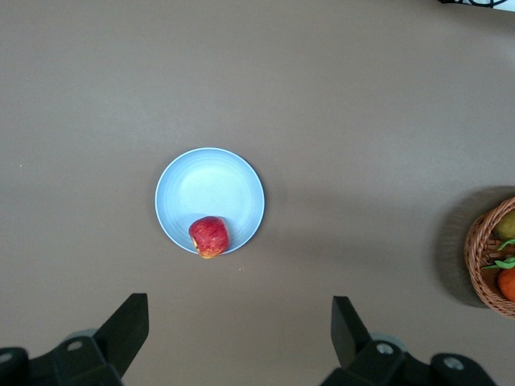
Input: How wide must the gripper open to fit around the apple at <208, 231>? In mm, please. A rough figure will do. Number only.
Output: 62
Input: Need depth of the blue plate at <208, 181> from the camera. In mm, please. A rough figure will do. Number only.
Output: 585
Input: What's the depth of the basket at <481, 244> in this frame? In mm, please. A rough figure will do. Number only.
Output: 550
